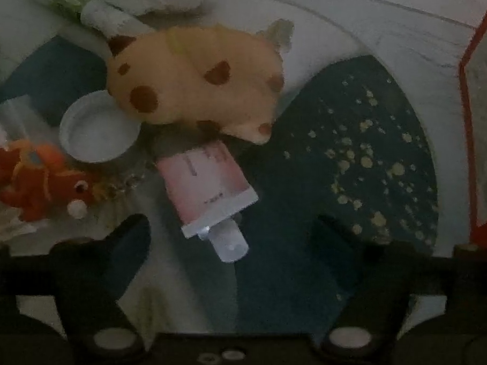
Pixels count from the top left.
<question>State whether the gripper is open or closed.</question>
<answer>open</answer>
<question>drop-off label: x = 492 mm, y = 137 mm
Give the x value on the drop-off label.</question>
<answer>492 mm</answer>
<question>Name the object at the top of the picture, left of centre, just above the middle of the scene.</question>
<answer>a yellow plush toy with brown spots</answer>
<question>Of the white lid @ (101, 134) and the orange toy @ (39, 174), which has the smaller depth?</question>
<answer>the orange toy</answer>
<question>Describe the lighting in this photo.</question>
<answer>dim and dark</answer>
